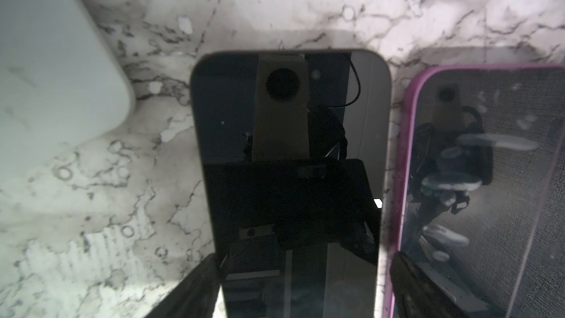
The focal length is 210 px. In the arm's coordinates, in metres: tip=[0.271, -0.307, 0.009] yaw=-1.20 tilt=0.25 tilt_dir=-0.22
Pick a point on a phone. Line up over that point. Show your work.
Phone: at (485, 118)
Spot straight below the gripper: (302, 266)
Offset right in the picture ≈ 0.074 m
Offset up in the picture ≈ 0.061 m
Picture right, in the arm's axes = (cos(yaw), sin(yaw)) = (cos(-1.20), sin(-1.20)) = (0.362, -0.932)
Picture up, in the arm's axes = (-sin(yaw), cos(yaw)) = (0.932, 0.362)
Move = offset right × picture right + offset up × picture up = 0.074 × (0.362, -0.932) + 0.061 × (0.932, 0.362) = (0.084, -0.047) m
Goal = tip + move = (0.271, -0.307) + (0.084, -0.047) = (0.355, -0.354) m
Distance to move = √(0.084² + (-0.047)²) = 0.096 m
Already lined up (within 0.02 m)? 0.096 ≥ 0.02, so no
